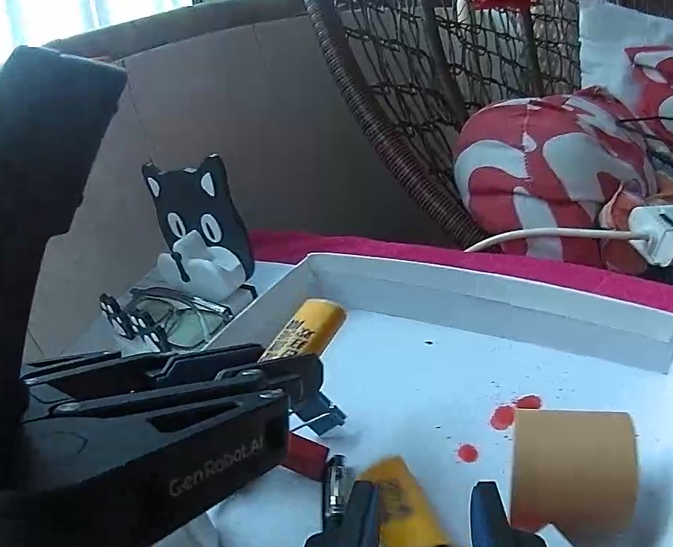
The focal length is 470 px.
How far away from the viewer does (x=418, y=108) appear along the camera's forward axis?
47.3 centimetres

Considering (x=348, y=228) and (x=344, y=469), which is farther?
(x=348, y=228)

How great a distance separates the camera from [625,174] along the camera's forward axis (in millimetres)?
370

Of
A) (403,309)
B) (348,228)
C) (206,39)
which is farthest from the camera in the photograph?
(348,228)

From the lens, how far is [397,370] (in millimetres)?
267

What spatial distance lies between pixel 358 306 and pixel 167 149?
0.978 ft

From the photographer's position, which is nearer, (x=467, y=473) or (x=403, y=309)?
(x=467, y=473)

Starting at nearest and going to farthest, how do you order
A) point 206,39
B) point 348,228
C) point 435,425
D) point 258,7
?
1. point 435,425
2. point 206,39
3. point 258,7
4. point 348,228

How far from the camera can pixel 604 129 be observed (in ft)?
1.393

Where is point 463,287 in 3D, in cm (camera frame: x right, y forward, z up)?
(7.6, 27.6, -0.7)

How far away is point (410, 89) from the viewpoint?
47.7 centimetres

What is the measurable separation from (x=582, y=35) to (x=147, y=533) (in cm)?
84.1

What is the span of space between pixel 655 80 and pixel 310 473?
694 millimetres

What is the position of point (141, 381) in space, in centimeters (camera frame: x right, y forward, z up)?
(-7.6, 16.4, -3.7)

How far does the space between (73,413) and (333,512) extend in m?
0.131

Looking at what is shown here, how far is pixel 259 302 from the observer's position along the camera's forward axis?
0.299m

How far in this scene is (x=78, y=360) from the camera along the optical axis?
0.163m

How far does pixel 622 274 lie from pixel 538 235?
79mm

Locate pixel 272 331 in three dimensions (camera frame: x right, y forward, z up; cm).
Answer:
(-4.3, 30.7, -3.7)

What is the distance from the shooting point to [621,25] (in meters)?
0.598

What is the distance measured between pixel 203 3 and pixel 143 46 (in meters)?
0.116

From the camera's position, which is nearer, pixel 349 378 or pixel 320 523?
pixel 320 523

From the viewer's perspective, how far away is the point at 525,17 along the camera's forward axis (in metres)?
0.616
